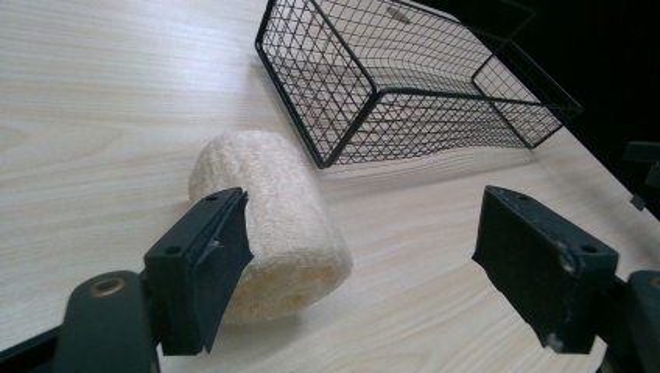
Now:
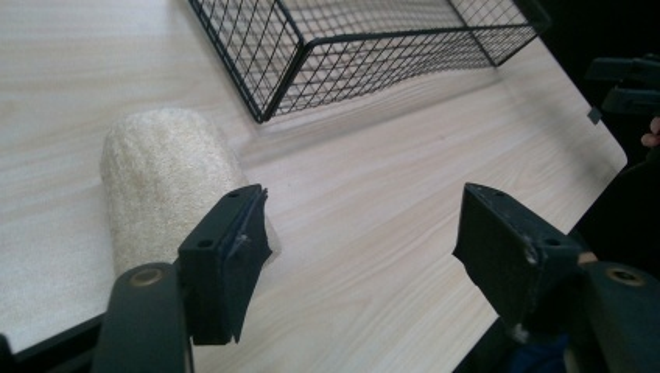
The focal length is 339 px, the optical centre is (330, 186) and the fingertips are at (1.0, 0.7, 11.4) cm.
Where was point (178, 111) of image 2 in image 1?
[267, 133]
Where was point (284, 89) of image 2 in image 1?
[351, 134]
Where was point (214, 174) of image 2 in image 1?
[298, 185]
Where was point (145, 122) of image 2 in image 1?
[241, 137]
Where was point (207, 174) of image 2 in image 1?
[292, 184]
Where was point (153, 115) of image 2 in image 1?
[248, 133]
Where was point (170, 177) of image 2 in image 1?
[261, 182]
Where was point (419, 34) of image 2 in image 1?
[470, 99]
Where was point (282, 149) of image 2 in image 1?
[340, 195]
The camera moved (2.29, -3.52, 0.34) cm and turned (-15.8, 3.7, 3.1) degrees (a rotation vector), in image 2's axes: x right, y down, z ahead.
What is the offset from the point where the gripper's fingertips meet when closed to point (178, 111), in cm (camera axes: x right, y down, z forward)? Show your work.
Same point in image 1: (267, 133)
Lens distortion: small
With the camera's turn undone = (267, 133) rotated by (15.8, -3.7, -3.1) degrees = (232, 33)
Disparity in y = 33 - 111 = -78 px
Pixels from centre = 33 - 186 = -153 px
Depth = (focal length * move down - pixels from centre * move ahead) / disparity = (339 * (-3.52) - (-153) * 0.34) / (-78) = (-1193.28 - (-52.02)) / (-78) = -1141.26 / (-78) = 14.6 cm
Right of the camera = (x - centre x) * depth / focal length = (178 - 330) * 14.6 / 339 = -6.5 cm
Down from the camera = (y - centre y) * depth / focal length = (111 - 186) * 14.6 / 339 = -3.2 cm
Offset = (right, down, depth) - fingertips = (-6.5, -3.2, 14.6) - (1.0, 0.7, 11.4) = (-7.5, -3.9, 3.2) cm
Would closing now pinch that exact spot? no
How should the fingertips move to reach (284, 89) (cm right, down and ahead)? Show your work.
Same point in image 1: (351, 134)
Lens distortion: small
With the camera's turn undone = (351, 134) rotated by (15.8, -3.7, -3.1) degrees = (324, 31)
Disparity in y = 31 - 89 = -58 px
Pixels from centre = 31 - 186 = -155 px
Depth = (focal length * move down - pixels from centre * move ahead) / disparity = (339 * (-3.52) - (-155) * 0.34) / (-58) = (-1193.28 - (-52.7)) / (-58) = -1140.58 / (-58) = 19.7 cm
Right of the camera = (x - centre x) * depth / focal length = (284 - 330) * 19.7 / 339 = -2.7 cm
Down from the camera = (y - centre y) * depth / focal length = (89 - 186) * 19.7 / 339 = -5.6 cm
Offset = (right, down, depth) - fingertips = (-2.7, -5.6, 19.7) - (1.0, 0.7, 11.4) = (-3.7, -6.3, 8.3) cm
Would closing now pinch that exact spot? no
